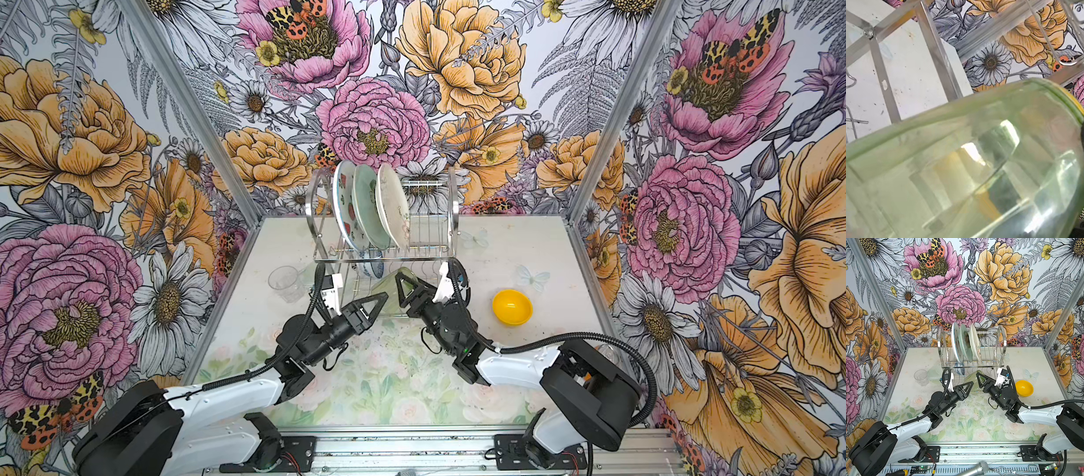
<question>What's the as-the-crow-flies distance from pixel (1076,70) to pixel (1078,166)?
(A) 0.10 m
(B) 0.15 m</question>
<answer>(B)</answer>
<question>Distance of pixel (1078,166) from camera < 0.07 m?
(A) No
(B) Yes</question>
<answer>(A)</answer>
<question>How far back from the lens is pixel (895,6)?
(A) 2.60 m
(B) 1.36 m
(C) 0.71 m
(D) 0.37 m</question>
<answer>(C)</answer>
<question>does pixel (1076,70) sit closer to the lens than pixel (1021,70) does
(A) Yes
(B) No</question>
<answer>(A)</answer>
